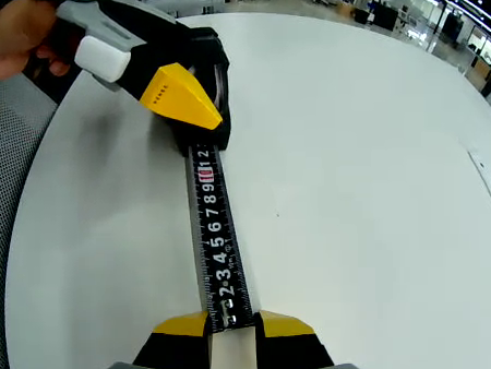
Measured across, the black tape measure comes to 2.3 cm.
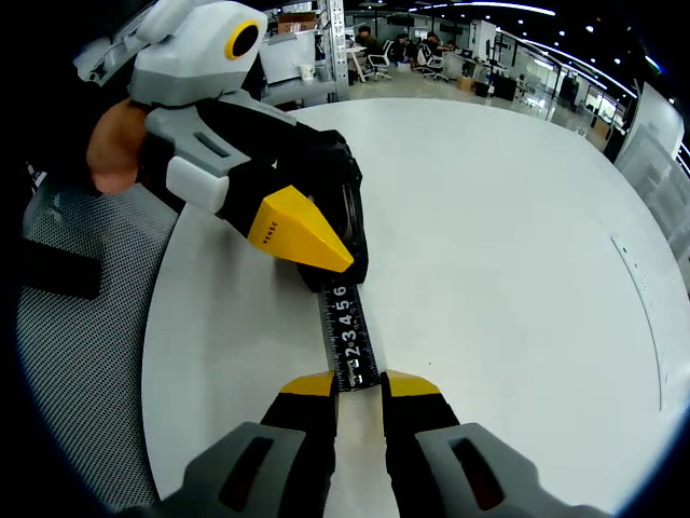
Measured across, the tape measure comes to 2.3 cm.
